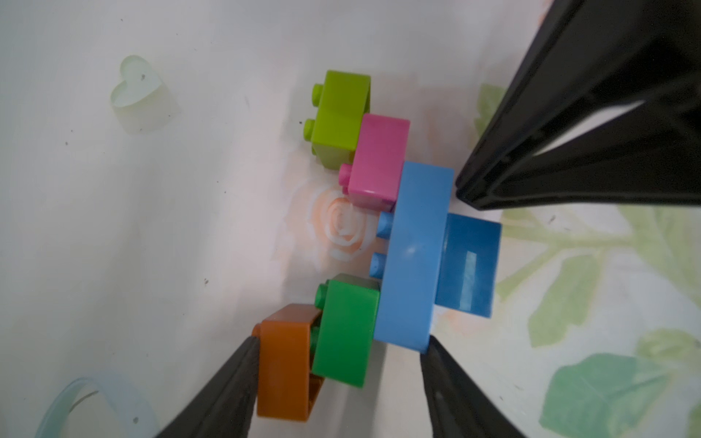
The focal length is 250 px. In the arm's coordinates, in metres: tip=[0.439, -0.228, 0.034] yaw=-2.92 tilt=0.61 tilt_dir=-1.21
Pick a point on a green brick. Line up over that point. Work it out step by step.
Green brick: pixel (349, 295)
Going straight down, the gripper lands at: (343, 350)
Offset right in the picture ≈ 0.004 m
Offset up in the picture ≈ 0.021 m
Picture right, in the arm's axes = (cos(yaw), sin(yaw)) = (cos(-2.92), sin(-2.92)) = (-0.976, -0.220)
Picture up, in the arm's axes = (-sin(yaw), cos(yaw)) = (0.220, -0.976)
Move = offset right * picture right + offset up * picture up = 0.004 * (-0.976, -0.220) + 0.021 * (0.220, -0.976) = (0.001, -0.021) m
New position = tip + move = (0.439, -0.228) + (0.001, -0.021) = (0.440, -0.249) m
Distance to move = sqrt(0.001^2 + (-0.021)^2) = 0.021 m
Lined up to begin with (within 0.02 m)? 0.021 >= 0.02, so no
